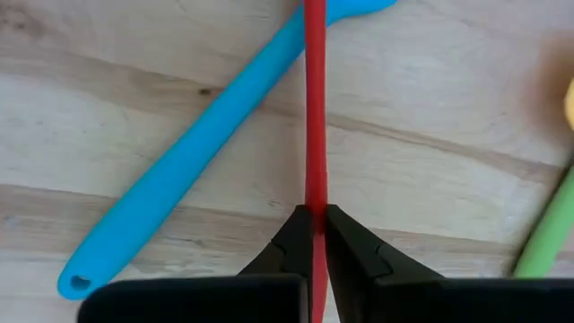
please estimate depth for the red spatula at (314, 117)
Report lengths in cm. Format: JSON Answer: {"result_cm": 10.2}
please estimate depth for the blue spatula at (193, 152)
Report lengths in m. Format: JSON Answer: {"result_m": 0.098}
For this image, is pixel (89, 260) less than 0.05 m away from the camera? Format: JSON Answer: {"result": false}
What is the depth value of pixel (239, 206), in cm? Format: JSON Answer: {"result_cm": 11.6}
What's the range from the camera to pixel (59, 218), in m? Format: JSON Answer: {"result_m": 0.105}
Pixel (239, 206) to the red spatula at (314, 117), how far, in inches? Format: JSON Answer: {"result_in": 1.8}
